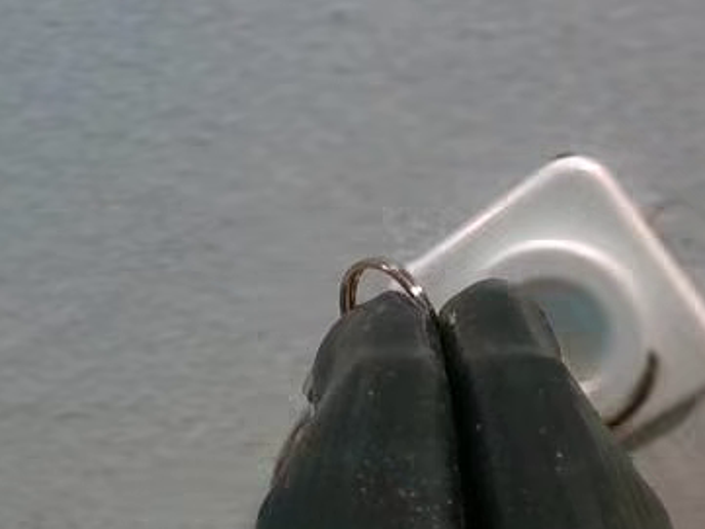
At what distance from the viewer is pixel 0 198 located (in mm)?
151

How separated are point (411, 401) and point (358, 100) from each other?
6.9cm

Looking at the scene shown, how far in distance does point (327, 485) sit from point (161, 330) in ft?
0.297

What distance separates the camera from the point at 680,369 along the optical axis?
0.114 metres

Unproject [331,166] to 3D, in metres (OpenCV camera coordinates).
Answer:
(-0.003, -0.016, 0.130)

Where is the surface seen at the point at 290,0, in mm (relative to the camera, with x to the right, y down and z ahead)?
(-10, -42, 127)

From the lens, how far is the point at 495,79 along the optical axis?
0.392ft

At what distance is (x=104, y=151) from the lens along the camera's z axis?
0.142 metres

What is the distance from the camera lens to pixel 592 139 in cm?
11.7

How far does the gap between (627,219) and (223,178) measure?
66 mm

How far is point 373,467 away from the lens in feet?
0.202

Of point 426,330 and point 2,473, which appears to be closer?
point 426,330

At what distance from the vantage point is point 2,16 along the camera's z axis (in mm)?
143

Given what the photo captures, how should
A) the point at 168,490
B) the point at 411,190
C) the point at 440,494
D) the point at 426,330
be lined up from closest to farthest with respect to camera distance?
the point at 440,494, the point at 426,330, the point at 411,190, the point at 168,490

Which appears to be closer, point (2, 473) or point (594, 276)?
point (594, 276)

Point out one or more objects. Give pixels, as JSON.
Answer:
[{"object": "thin metal key ring", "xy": [379, 278]}]

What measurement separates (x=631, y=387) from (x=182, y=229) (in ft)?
0.261

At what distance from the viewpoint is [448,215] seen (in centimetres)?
12.5
